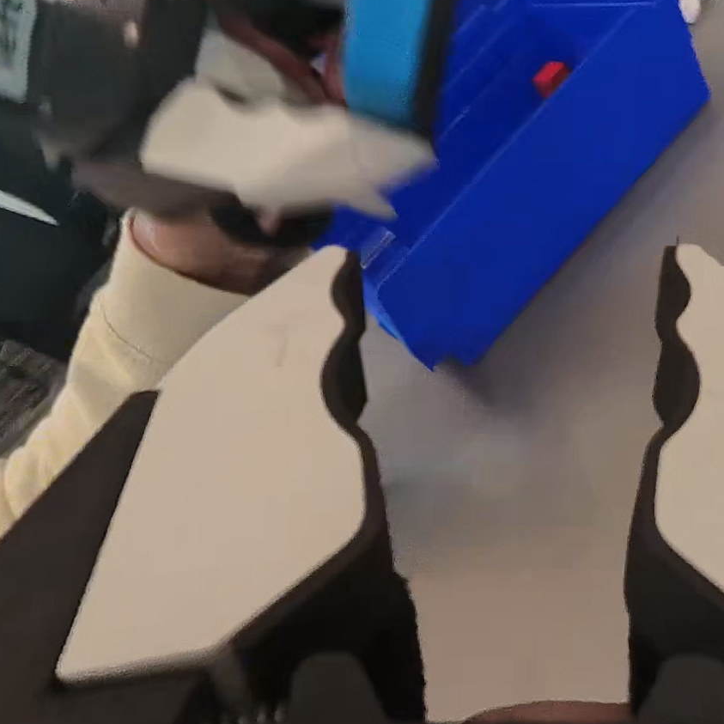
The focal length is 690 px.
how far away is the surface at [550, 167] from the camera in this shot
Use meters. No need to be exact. The depth is 0.42 m.
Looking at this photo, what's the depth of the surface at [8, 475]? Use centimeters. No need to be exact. The depth is 47 cm.
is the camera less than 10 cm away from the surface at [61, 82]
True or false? False.
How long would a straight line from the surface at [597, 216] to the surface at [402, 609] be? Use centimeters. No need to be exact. Around 28 cm, point to point.
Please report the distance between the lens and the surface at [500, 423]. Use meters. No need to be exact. Looks like 0.43 m.
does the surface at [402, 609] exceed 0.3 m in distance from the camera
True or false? True.
